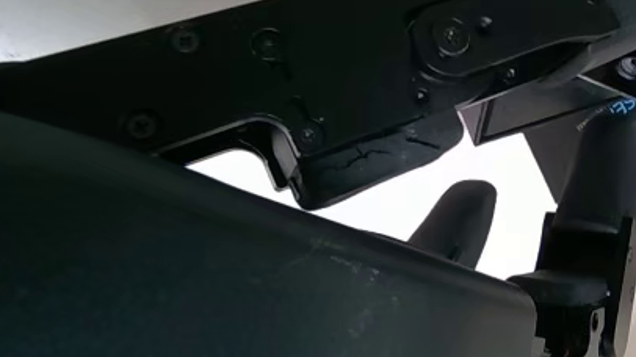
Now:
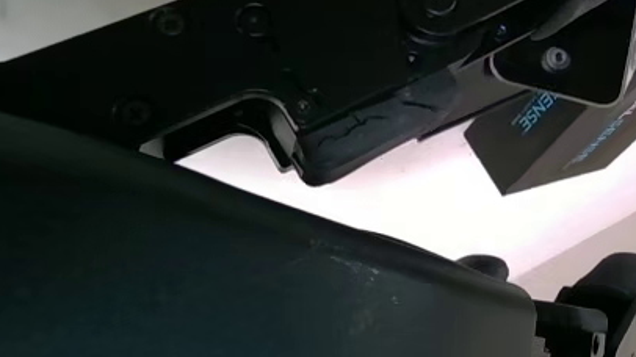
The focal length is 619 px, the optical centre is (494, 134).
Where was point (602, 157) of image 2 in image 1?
out of view
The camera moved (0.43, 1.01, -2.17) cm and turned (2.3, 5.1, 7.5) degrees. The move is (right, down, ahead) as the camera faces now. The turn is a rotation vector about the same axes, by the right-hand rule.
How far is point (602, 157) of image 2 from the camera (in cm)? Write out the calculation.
Match in image 1: out of view, so can't triangulate
Depth by eye ≈ 31.6 cm
